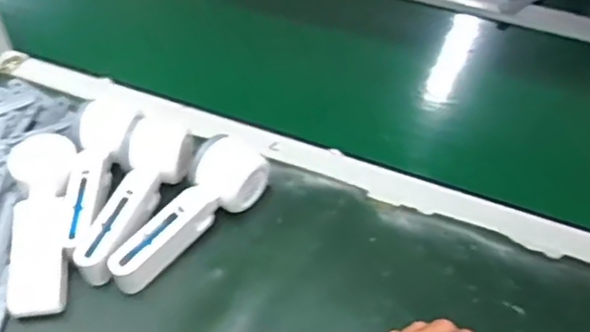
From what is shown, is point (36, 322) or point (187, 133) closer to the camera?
point (36, 322)

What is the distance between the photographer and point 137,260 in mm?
553

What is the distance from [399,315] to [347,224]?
3.84 inches

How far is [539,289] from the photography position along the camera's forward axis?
1.901 ft

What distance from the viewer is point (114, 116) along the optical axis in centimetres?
65.1

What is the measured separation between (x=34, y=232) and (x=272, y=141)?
0.249 m

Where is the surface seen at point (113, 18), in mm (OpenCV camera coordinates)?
(-293, -238, 1070)

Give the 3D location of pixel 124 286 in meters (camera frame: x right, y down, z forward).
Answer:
(-0.145, 0.102, 0.567)

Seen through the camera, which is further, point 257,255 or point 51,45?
point 51,45

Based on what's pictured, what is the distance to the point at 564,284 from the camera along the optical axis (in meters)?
0.584

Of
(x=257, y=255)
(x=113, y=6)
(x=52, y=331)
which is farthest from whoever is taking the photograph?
(x=113, y=6)

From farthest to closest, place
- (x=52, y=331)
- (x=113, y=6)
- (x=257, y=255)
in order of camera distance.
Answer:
(x=113, y=6) → (x=257, y=255) → (x=52, y=331)

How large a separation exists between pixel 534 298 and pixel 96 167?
0.403m

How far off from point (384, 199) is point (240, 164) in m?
0.143

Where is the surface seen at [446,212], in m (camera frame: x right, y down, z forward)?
(0.140, 0.043, 0.627)

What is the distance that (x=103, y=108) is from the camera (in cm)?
65.3

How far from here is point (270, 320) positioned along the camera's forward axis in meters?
0.565

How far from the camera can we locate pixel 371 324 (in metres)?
0.562

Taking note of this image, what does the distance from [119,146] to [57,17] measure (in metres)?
0.542

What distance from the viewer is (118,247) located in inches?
21.97

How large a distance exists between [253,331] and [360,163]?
0.679ft

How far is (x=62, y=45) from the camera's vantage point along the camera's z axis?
3.574ft

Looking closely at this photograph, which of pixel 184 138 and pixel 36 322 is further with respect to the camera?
pixel 184 138
